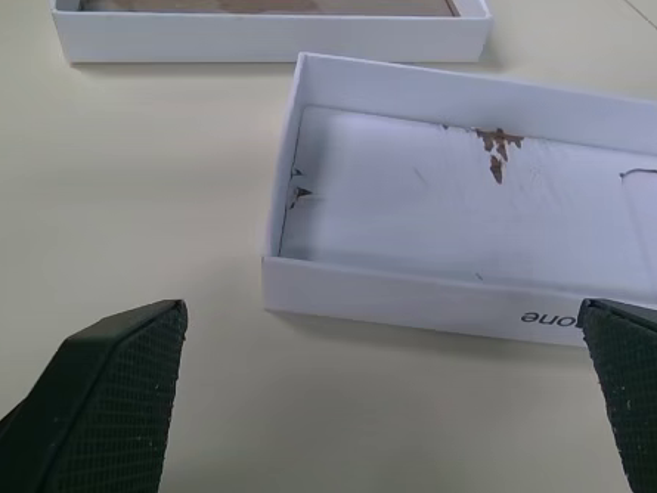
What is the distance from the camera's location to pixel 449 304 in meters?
0.163

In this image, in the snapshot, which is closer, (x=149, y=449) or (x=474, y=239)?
(x=149, y=449)

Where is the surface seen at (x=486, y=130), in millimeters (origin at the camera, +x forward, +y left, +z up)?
(244, -66, 48)

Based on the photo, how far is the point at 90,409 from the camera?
64 millimetres

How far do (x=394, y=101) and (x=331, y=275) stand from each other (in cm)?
10.5

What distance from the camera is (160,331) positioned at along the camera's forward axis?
90mm

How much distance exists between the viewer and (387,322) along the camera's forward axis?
0.174m

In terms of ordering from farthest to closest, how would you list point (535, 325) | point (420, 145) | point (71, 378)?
point (420, 145), point (535, 325), point (71, 378)

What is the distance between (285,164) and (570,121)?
0.393 ft

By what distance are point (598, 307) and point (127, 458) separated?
0.078 metres

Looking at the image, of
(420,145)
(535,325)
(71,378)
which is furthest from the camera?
(420,145)

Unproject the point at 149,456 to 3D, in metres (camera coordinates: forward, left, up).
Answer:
(0.081, 0.025, -0.030)

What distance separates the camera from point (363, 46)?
259 millimetres

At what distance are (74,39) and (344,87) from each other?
0.109 m

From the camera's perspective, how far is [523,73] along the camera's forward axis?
0.284m

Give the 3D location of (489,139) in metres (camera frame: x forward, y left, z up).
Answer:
(0.242, -0.066, 0.044)

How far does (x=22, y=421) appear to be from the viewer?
62mm

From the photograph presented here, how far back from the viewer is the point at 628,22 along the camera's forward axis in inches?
12.93

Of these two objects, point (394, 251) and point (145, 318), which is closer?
point (145, 318)

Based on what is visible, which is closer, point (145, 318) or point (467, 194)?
point (145, 318)

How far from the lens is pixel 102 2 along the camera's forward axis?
0.910 feet

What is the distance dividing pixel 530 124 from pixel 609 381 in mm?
167

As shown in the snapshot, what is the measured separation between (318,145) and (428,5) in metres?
0.132
